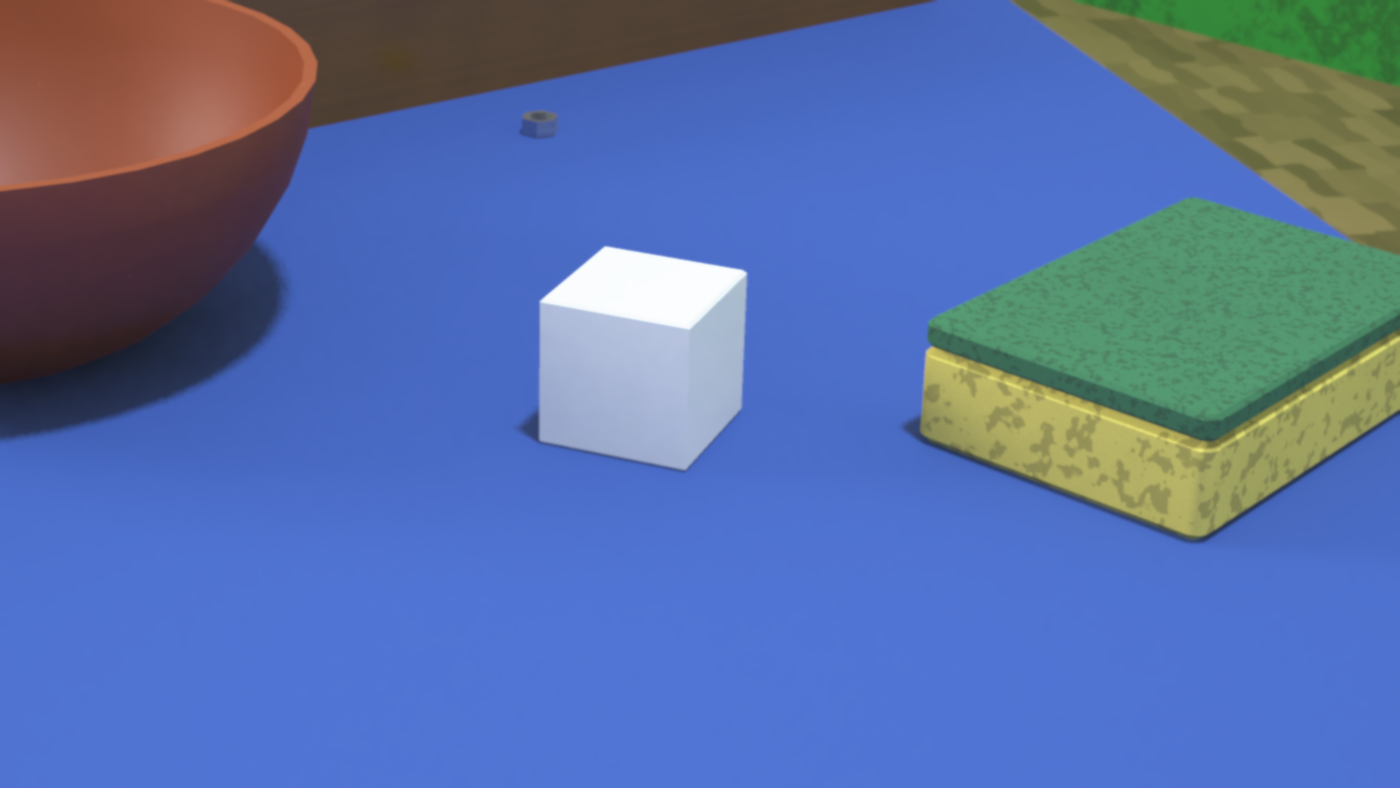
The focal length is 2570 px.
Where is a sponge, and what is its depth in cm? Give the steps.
Location: (1172, 364)
Edges: (965, 302), (1380, 421)
Span in pixels = sqrt((1380 - 965)^2 + (421 - 302)^2) = 432 px
True span: about 9.9 cm
Distance = focal length * true span / span in pixels = 2570 * 9.9 / 432 = 58.9 cm
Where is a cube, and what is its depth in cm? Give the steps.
Location: (642, 357)
Edges: (622, 458), (657, 256)
Span in pixels = sqrt((657 - 622)^2 + (458 - 256)^2) = 205 px
True span: about 4.7 cm
Distance = focal length * true span / span in pixels = 2570 * 4.7 / 205 = 58.9 cm
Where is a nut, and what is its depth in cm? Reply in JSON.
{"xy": [539, 124], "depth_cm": 74.3}
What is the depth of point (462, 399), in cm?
58.1
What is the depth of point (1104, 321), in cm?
55.9
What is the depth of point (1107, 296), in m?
0.572
